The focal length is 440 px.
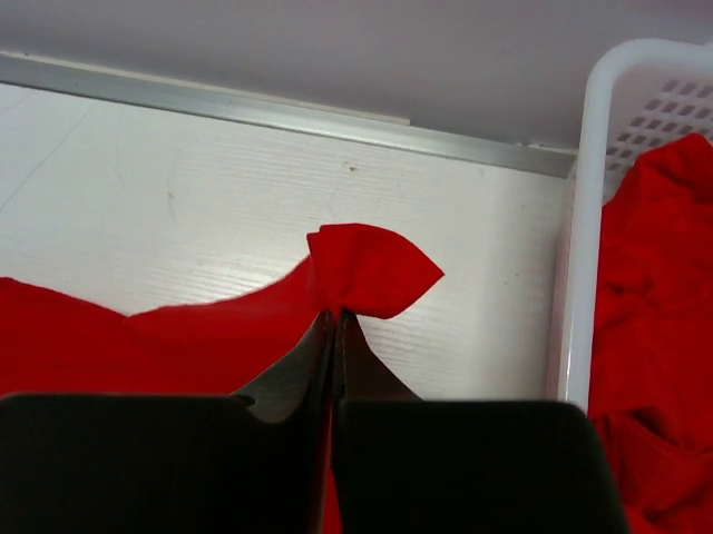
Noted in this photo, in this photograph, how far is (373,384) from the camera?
85 mm

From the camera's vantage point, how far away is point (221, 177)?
32.1 centimetres

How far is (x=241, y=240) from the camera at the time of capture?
0.311 metres

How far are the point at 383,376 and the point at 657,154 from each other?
28.0 cm

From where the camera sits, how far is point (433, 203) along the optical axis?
323mm

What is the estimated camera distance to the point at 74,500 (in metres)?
0.029

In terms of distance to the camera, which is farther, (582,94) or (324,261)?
(582,94)

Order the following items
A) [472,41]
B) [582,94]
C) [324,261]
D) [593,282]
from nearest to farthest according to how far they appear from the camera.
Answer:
[324,261], [593,282], [472,41], [582,94]

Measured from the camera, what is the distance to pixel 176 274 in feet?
0.997

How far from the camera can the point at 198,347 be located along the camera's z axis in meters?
0.277

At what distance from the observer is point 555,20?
0.790 ft

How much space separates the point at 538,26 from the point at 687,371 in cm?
21.4

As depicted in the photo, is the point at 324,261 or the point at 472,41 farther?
the point at 472,41

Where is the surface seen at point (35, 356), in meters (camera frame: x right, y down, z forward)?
(-0.211, 0.054, 0.282)

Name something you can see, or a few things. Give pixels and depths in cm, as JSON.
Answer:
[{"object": "basket", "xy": [579, 223], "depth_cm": 21.2}]

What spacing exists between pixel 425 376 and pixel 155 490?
278mm

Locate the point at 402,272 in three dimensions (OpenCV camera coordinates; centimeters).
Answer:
(1.6, -0.1, 15.2)

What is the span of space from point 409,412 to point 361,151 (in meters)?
0.314
